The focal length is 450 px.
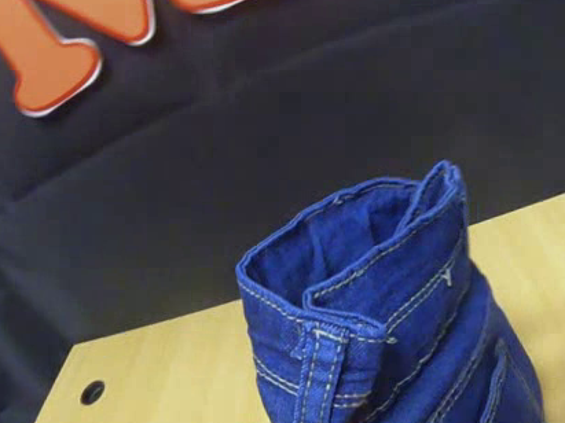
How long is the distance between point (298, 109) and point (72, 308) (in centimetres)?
53.0

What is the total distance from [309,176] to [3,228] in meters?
0.44

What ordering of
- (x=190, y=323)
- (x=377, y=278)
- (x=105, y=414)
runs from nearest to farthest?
1. (x=377, y=278)
2. (x=105, y=414)
3. (x=190, y=323)

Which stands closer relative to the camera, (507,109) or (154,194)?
(507,109)

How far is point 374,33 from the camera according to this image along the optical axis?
0.35 m

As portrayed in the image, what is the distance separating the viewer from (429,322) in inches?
5.28

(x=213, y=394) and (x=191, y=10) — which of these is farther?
(x=213, y=394)

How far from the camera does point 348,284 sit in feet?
0.40

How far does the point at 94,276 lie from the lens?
600 mm

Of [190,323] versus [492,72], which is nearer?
[492,72]

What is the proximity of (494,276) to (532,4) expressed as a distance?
13.17 inches

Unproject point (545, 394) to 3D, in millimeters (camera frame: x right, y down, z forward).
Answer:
(222, 172, 292)

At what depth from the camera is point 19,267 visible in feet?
1.94

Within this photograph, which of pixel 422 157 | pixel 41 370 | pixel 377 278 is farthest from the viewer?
pixel 41 370

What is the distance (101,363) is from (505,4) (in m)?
0.81

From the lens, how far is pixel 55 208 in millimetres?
507

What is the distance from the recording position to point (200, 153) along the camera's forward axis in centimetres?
44.8

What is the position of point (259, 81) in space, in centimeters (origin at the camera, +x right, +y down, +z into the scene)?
(-2.2, -13.7, 39.1)

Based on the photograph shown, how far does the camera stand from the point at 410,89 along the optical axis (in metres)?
0.39

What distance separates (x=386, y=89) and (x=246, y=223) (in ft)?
0.79

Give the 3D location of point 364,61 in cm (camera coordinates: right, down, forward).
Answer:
(7.3, -15.7, 37.5)

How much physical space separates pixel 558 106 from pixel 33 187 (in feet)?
2.03

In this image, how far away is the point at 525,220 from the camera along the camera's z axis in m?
0.51
